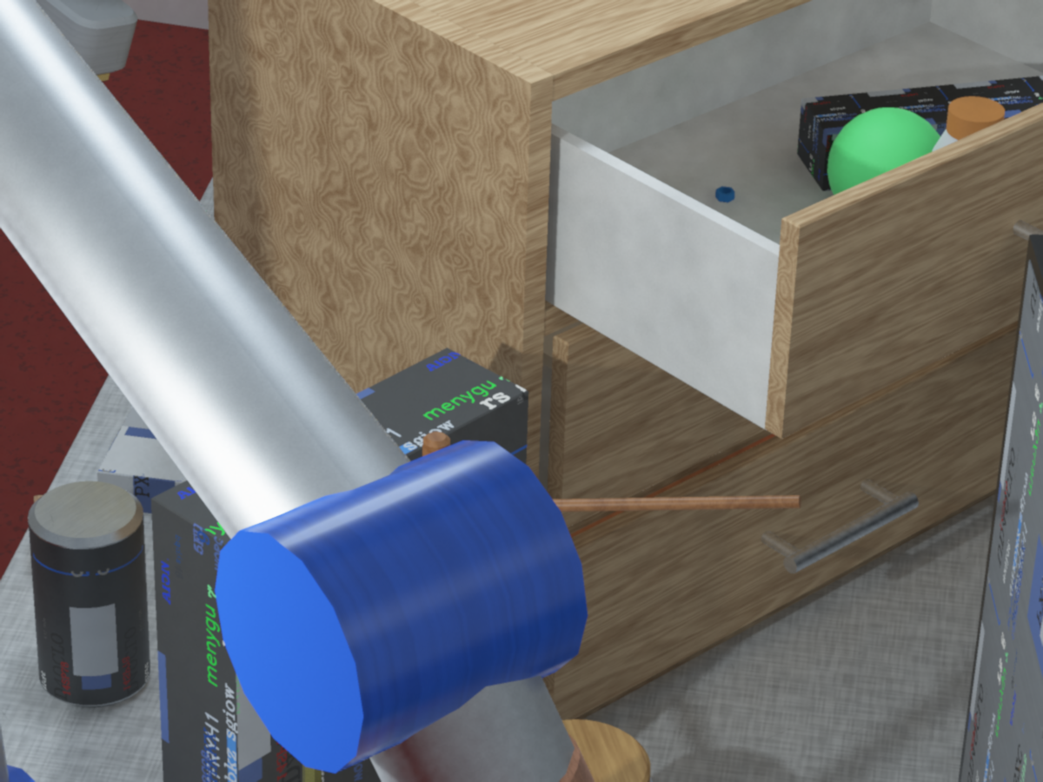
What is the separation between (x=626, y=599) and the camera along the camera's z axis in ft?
5.96

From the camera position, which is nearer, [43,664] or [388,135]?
[388,135]

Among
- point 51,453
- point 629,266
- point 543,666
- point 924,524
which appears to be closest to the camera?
point 543,666

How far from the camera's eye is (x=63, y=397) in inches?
148.47

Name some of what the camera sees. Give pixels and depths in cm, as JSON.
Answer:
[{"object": "can", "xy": [89, 593], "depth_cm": 180.5}]

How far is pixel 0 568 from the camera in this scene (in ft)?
11.39

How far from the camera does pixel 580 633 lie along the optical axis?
99.0 centimetres

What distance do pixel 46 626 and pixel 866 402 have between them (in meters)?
0.51

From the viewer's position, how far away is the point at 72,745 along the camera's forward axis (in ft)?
5.98

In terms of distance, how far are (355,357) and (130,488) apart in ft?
0.91

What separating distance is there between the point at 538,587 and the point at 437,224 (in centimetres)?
74.0

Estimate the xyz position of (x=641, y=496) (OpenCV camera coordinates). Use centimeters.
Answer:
(6.9, 6.1, 180.4)

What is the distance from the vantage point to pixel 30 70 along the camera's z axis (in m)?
1.13

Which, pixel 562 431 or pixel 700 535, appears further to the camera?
pixel 700 535

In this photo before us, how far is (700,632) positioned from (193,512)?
47.4 centimetres

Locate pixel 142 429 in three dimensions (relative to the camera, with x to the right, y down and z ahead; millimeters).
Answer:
(-248, 25, 2054)

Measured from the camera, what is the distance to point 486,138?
5.362 ft

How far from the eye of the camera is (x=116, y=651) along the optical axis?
1833 millimetres
